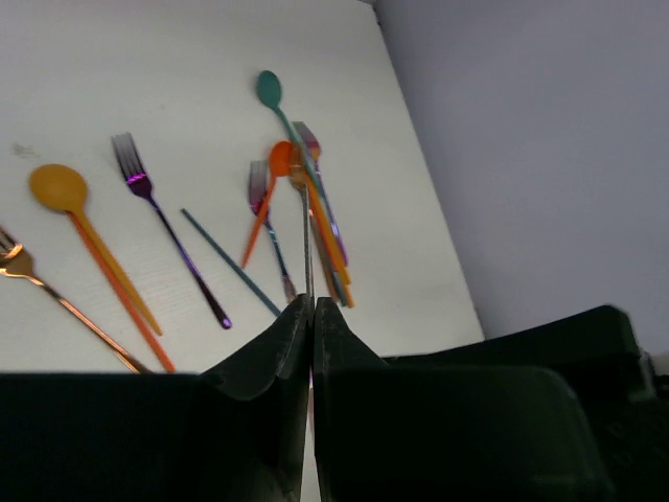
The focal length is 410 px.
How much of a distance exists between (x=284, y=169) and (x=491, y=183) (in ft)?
1.359

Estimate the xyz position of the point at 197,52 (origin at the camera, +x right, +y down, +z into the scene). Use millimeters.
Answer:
(-156, -238, 472)

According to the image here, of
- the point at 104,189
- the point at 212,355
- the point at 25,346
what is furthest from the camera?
the point at 212,355

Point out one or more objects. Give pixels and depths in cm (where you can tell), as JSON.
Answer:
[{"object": "knife", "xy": [307, 236]}, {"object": "teal spoon", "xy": [269, 90], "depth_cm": 52.1}, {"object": "thin teal handle", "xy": [231, 263], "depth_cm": 44.0}, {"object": "purple fork", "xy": [131, 162], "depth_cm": 39.0}]

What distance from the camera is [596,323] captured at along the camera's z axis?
0.165 m

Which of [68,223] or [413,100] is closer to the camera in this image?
[68,223]

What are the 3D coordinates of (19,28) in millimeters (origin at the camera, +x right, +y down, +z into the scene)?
(-271, -199, 352)

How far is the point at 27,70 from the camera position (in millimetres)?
349

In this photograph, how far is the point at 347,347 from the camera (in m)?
0.094

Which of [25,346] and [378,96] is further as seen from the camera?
[378,96]

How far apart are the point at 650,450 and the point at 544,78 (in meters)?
0.651

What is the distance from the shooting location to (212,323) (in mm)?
412

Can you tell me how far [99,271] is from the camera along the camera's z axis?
13.91 inches

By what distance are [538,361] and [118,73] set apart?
0.441 metres

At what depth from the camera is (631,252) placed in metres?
0.618

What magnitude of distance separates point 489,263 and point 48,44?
72.0 centimetres

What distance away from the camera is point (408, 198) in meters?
0.700

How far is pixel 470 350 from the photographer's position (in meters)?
0.201
